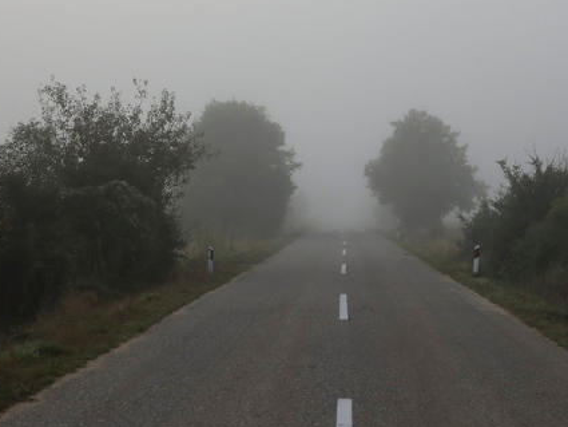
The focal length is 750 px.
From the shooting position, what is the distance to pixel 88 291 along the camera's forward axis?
1692 cm

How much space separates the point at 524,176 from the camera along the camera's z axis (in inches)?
901

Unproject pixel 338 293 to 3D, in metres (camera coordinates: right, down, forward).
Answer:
(1.24, 1.79, 16.73)

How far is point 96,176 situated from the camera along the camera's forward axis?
18899mm

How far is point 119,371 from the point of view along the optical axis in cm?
910

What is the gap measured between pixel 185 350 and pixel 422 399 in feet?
13.2

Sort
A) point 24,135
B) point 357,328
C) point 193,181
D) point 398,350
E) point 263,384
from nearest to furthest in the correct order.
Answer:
1. point 263,384
2. point 398,350
3. point 357,328
4. point 24,135
5. point 193,181

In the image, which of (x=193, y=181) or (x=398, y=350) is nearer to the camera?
(x=398, y=350)

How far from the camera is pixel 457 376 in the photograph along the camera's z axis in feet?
27.5

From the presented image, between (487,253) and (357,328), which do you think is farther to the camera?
(487,253)

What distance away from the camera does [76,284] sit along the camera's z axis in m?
17.0

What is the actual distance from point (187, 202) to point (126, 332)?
119 ft

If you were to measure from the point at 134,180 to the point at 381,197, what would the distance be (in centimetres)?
3835

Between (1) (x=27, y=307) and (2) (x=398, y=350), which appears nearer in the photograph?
(2) (x=398, y=350)

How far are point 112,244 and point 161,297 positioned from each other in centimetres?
249

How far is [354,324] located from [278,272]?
1086 centimetres

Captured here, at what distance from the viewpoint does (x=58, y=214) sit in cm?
1717

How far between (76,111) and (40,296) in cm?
549

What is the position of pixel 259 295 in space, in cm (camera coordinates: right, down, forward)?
(-51, 183, 1689)

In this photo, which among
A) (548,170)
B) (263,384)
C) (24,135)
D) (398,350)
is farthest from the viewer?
(548,170)

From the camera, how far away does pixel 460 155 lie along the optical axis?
54.3m

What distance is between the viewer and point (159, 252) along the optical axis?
20.4 m

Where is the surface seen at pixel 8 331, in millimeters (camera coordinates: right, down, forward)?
(-4925, 2127, 13975)
